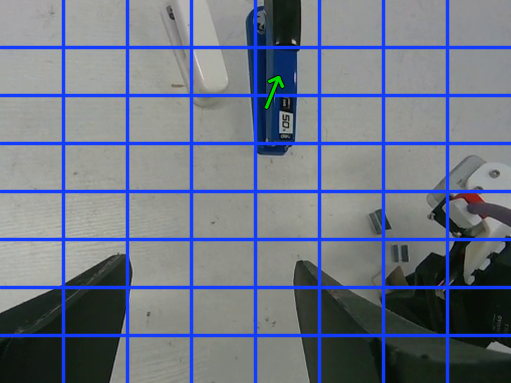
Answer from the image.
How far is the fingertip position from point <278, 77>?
249 mm

